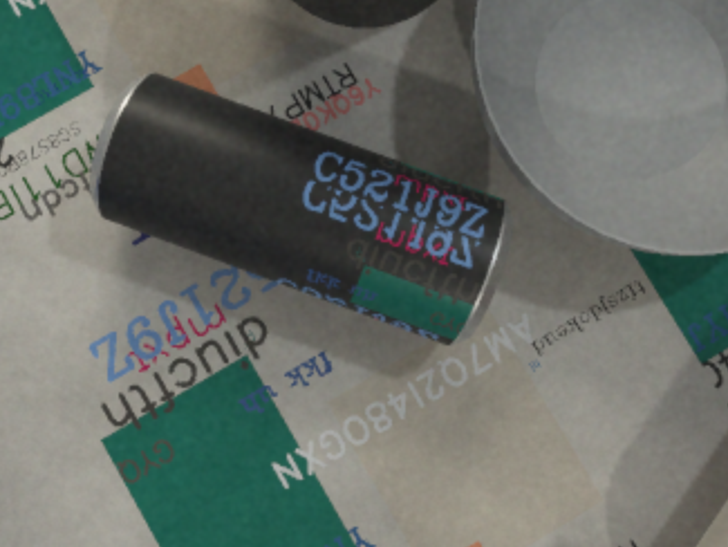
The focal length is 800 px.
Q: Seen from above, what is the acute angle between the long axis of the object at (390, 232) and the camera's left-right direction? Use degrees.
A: 20°
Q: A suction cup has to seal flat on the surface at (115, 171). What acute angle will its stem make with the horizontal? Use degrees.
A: 63°
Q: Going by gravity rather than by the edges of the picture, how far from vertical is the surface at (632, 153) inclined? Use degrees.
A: 90°
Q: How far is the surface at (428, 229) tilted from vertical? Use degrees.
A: 80°
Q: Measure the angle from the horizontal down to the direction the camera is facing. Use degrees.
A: 86°
